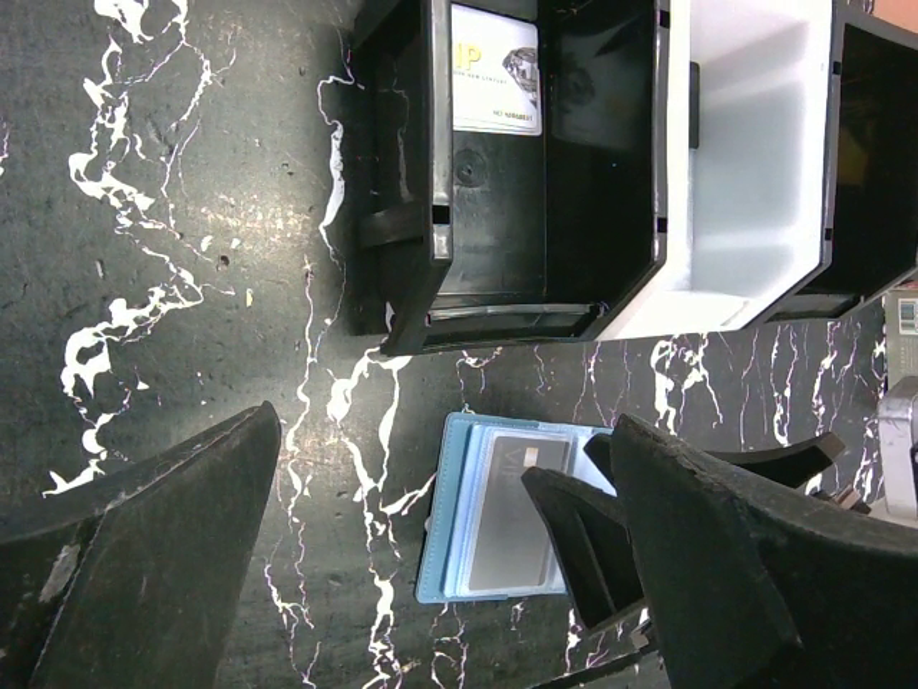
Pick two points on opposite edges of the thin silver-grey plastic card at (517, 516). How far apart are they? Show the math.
Physical size ≈ 8.5 cm
Endpoints: (505, 587), (532, 437)
Size in the image = √((532 − 505)² + (587 − 437)²) = 152 px
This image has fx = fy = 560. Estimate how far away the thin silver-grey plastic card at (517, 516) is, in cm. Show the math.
Distance from the camera = focal length × physical size / size in the image = 560 × 8.5 / 152 = 31.3 cm
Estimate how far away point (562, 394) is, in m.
0.33
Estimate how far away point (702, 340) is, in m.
0.39
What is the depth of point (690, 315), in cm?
32.4
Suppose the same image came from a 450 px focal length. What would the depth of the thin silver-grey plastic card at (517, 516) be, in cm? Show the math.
Distance from the camera = focal length × physical size / size in the image = 450 × 8.5 / 152 = 25.2 cm
